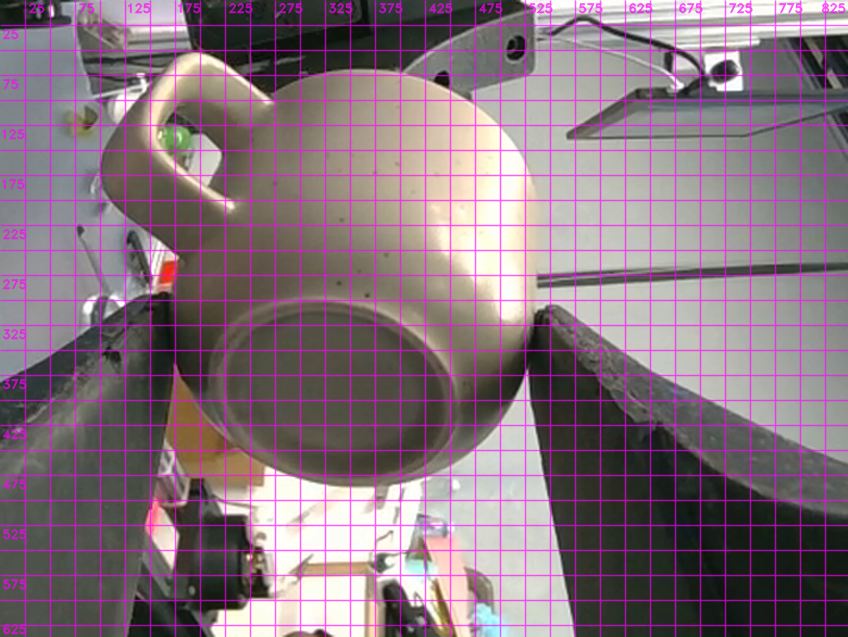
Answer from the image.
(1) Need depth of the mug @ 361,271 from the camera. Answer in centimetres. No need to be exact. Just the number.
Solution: 12
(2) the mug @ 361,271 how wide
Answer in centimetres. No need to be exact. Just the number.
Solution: 6
